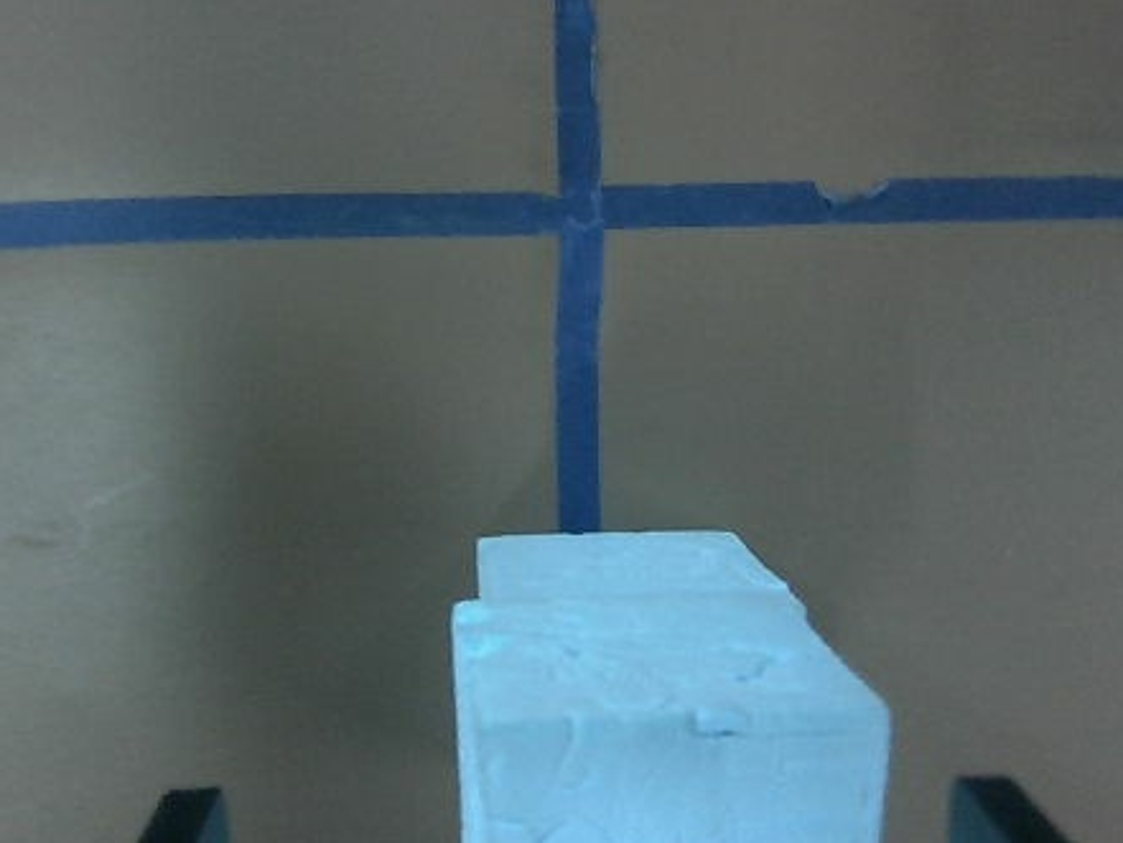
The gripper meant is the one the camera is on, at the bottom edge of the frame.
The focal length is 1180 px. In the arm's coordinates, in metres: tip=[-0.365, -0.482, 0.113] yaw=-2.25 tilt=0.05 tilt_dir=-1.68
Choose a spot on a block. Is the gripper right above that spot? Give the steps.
Block: at (676, 757)
Going straight down, the gripper lands at: (568, 764)
Gap right in the image ~ 0.016 m
Gap up in the image ~ 0.000 m
Image right, in the arm's axes = (cos(yaw), sin(yaw)) = (cos(-2.25), sin(-2.25)) = (-0.628, -0.778)
Image up, in the arm's axes = (-sin(yaw), cos(yaw)) = (0.778, -0.628)
Move = gap right * image right + gap up * image up = 0.016 * (-0.628, -0.778) + 0.000 * (0.778, -0.628) = (-0.010, -0.012) m
Goal = tip + move = (-0.365, -0.482) + (-0.010, -0.012) = (-0.375, -0.494) m
Length of the move = sqrt((-0.010)**2 + (-0.012)**2) = 0.016 m
Lined up (within 0.02 m)? 0.016 < 0.02, so yes
